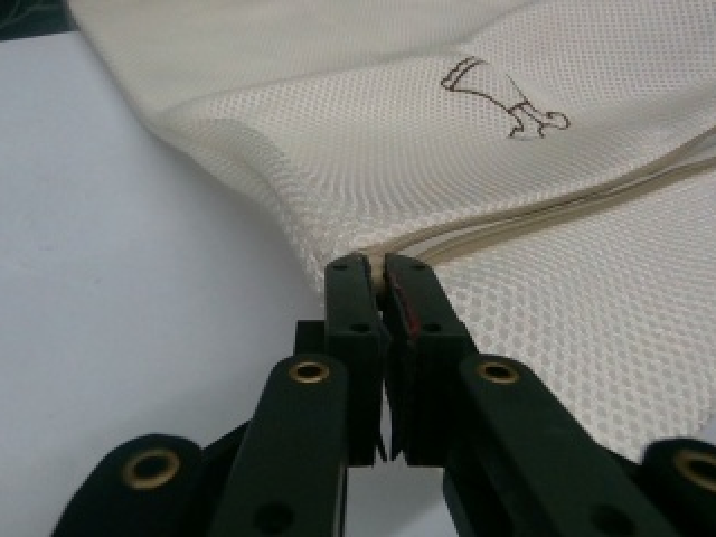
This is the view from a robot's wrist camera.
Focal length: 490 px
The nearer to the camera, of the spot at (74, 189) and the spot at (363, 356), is the spot at (363, 356).
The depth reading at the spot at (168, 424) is 6.8 inches.
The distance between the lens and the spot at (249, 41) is 13.7 inches.
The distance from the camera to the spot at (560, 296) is 7.1 inches.
